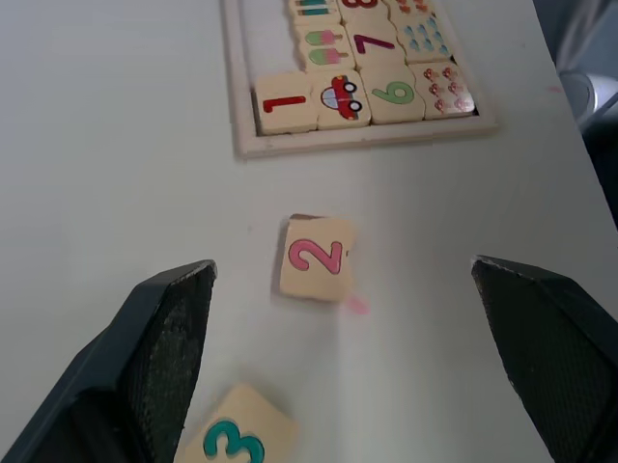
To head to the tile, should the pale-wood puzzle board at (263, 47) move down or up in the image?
Down

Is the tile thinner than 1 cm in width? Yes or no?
No

